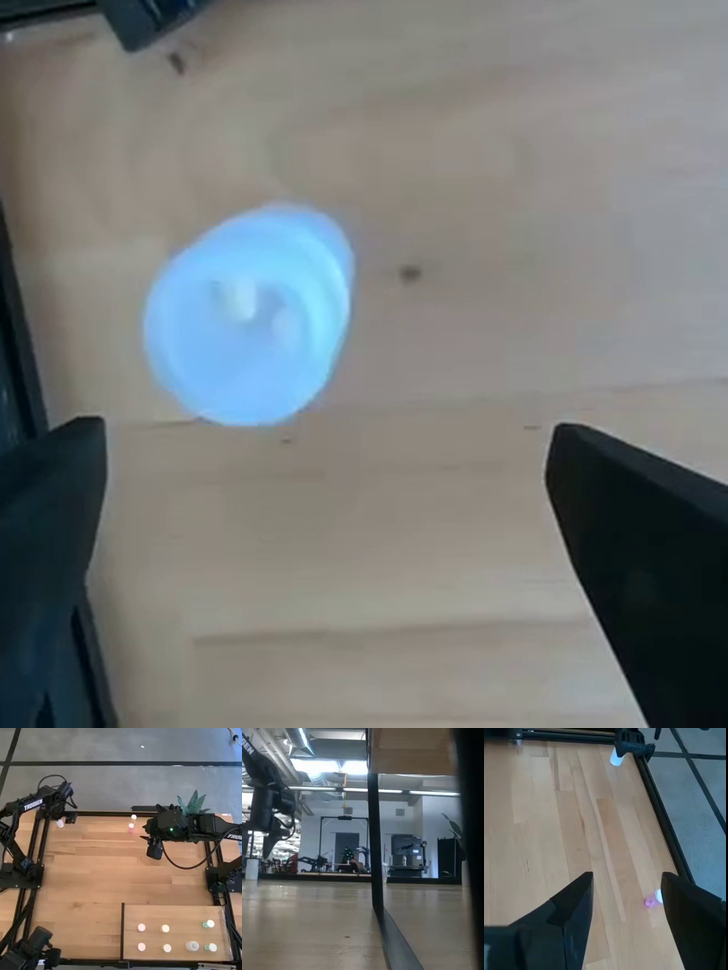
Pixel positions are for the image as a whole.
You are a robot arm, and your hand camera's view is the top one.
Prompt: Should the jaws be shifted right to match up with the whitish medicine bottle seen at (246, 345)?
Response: No

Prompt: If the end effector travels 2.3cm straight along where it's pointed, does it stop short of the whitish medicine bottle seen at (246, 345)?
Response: No

